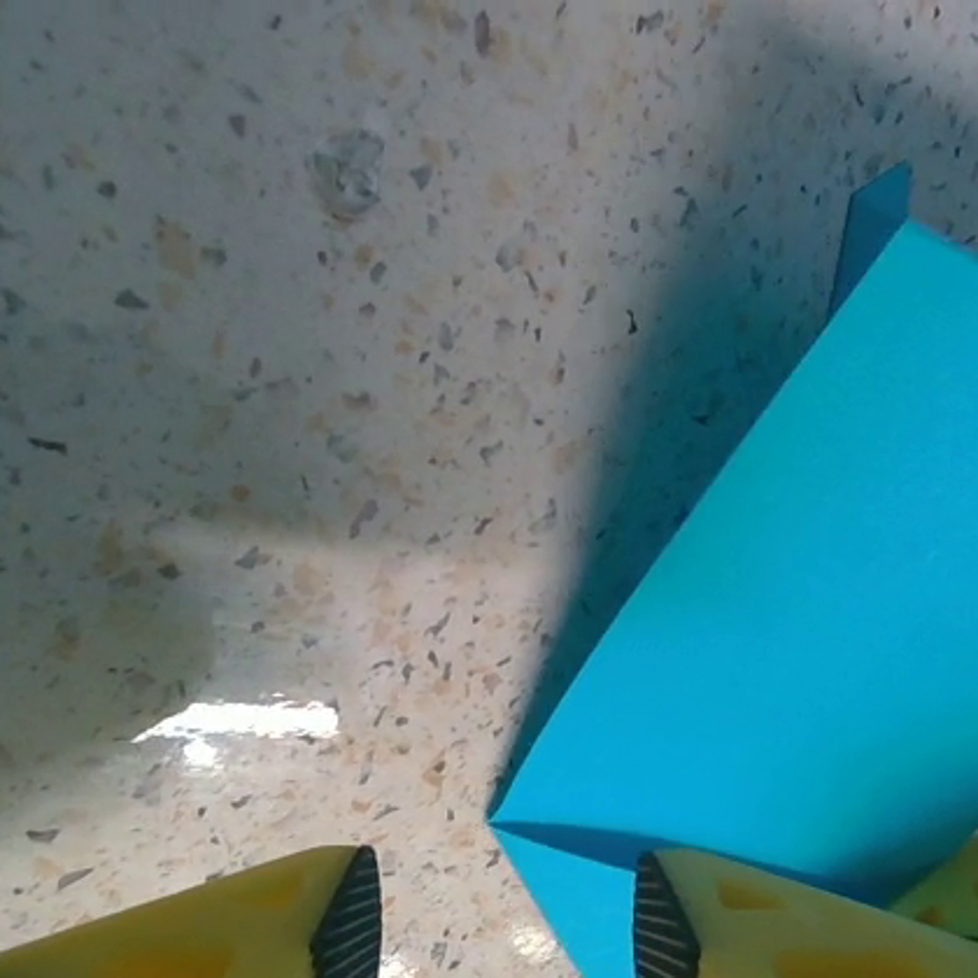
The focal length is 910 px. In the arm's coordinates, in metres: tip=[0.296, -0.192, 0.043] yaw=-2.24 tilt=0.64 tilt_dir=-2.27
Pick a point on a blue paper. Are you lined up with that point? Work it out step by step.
Blue paper: pixel (972, 522)
Spot straight below the gripper: (353, 725)
Gap right in the picture ≈ 0.079 m
Gap up in the picture ≈ 0.020 m
Picture right, in the arm's axes = (cos(yaw), sin(yaw)) = (cos(-2.24), sin(-2.24)) = (-0.620, -0.784)
Picture up, in the arm's axes = (-sin(yaw), cos(yaw)) = (0.784, -0.620)
Move = gap right × picture right + gap up × picture up = 0.079 × (-0.620, -0.784) + 0.020 × (0.784, -0.620) = (-0.033, -0.074) m
Goal = tip + move = (0.296, -0.192) + (-0.033, -0.074) = (0.263, -0.266) m
Distance to move = √((-0.033)² + (-0.074)²) = 0.081 m
Lined up (within 0.02 m)? 0.081 ≥ 0.02, so no
